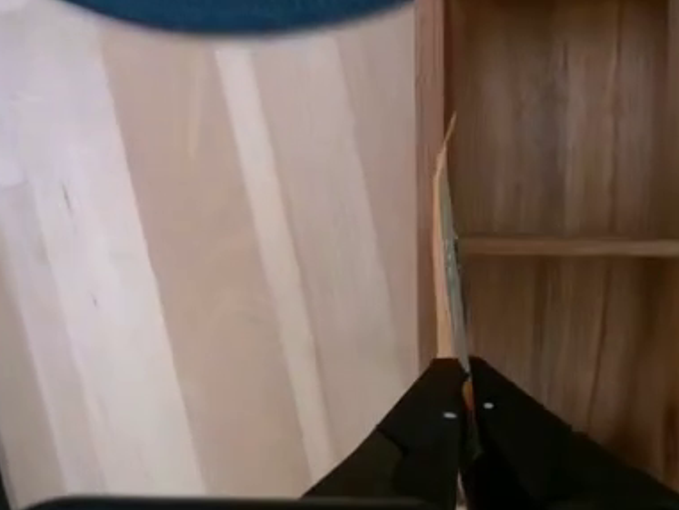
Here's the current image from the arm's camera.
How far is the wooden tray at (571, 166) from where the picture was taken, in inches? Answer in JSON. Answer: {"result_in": 7.2}
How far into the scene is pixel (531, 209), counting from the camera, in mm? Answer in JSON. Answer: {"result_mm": 187}
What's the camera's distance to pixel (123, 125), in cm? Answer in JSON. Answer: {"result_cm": 23.9}
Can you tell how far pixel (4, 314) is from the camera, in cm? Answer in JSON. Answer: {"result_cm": 26.3}
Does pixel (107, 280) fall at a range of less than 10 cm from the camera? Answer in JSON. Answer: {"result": false}
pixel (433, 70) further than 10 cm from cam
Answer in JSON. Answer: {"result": true}
